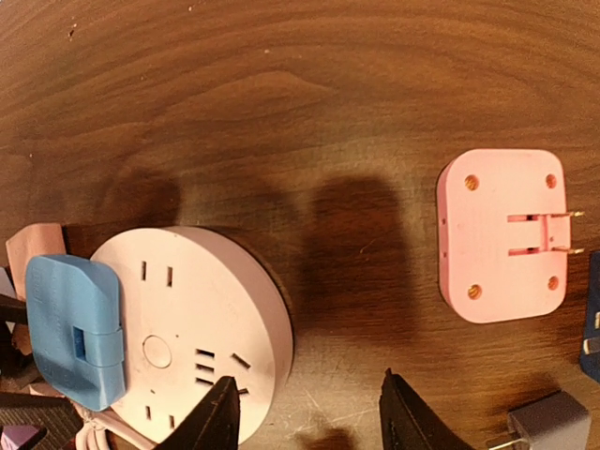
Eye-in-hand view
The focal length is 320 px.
What distance separates pixel column 53, row 217 from the camera (centimeters)? Use a full sentence.
Answer: The camera is separated from pixel column 53, row 217 by 15.7 cm.
Pixel column 61, row 83 is it farther from camera than pixel column 364, row 431? Return a boolean.
Answer: True
If you stretched a string from pixel column 61, row 83 straight to pixel column 80, row 90, how long would it be (centimeters)? Use a full sentence.
Answer: The estimated distance from pixel column 80, row 90 to pixel column 61, row 83 is 2.7 cm.
